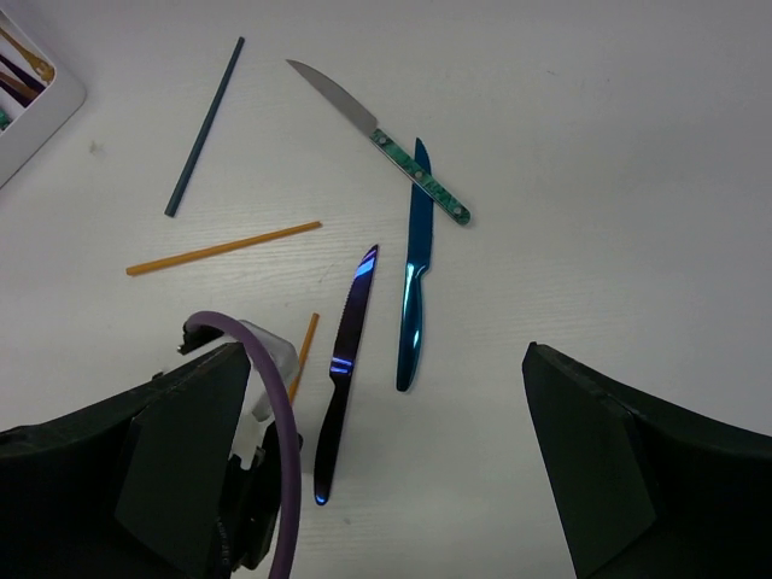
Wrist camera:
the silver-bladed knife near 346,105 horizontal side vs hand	left
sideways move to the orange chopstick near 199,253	0.17 meters left
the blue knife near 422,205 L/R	right
